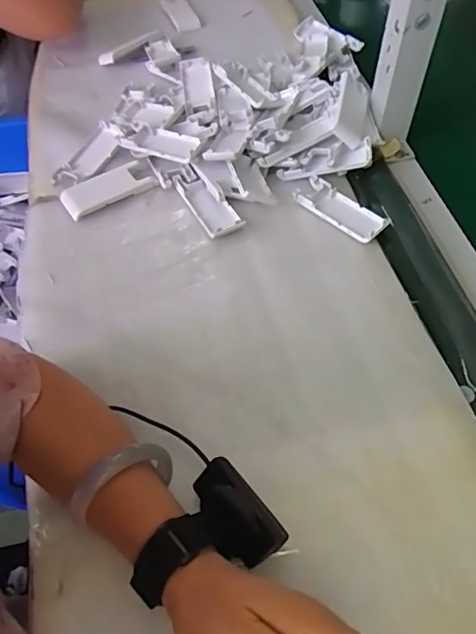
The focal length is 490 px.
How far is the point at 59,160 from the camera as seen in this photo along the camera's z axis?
1.856ft

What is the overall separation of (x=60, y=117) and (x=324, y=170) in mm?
347

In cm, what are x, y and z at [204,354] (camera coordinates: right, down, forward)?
(-3.0, 3.3, 44.6)

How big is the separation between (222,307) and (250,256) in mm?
71

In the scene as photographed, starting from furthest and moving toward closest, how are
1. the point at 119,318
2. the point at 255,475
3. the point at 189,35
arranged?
the point at 189,35 > the point at 119,318 > the point at 255,475

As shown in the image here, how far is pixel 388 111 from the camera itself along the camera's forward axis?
1.874ft

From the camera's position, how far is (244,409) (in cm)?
40.9

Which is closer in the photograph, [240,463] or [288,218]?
[240,463]

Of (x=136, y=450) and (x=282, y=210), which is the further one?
(x=282, y=210)

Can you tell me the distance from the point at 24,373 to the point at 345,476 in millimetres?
244

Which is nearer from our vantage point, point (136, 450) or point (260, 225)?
point (136, 450)

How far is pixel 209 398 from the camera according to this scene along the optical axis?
0.418 meters

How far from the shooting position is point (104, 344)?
453mm

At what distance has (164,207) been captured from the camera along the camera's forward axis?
0.544 metres

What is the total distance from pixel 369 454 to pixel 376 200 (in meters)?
0.311

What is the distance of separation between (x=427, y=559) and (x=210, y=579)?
0.168m

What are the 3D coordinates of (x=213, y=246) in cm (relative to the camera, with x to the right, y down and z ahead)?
(-2.6, -7.4, 51.9)

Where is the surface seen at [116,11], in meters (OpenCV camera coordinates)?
(-0.197, -0.497, 0.802)

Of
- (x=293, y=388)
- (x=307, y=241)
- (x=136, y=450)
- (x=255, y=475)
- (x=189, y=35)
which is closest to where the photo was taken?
(x=136, y=450)

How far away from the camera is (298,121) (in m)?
0.584

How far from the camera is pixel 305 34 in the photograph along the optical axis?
71.5 centimetres

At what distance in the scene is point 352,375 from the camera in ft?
1.398

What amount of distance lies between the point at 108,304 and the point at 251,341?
144 mm
